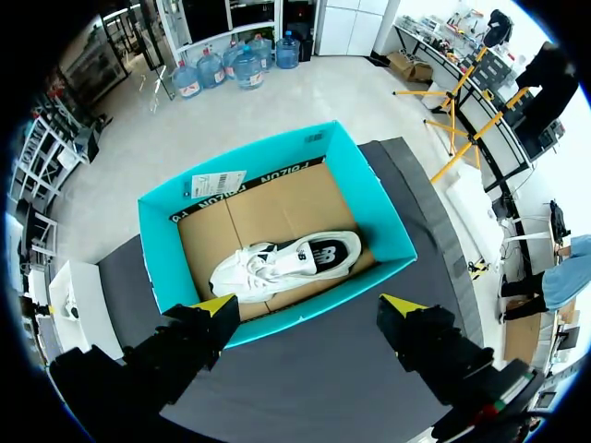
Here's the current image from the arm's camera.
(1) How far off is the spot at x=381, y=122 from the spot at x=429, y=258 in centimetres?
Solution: 159.3 centimetres
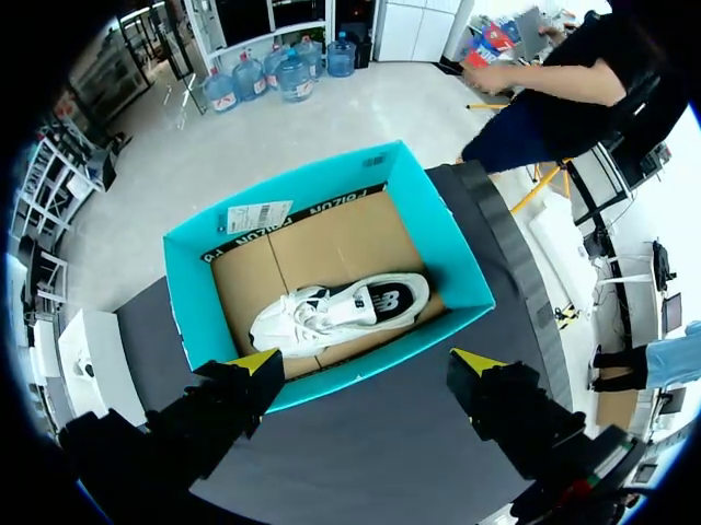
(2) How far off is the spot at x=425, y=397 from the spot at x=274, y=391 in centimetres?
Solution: 36.9 centimetres
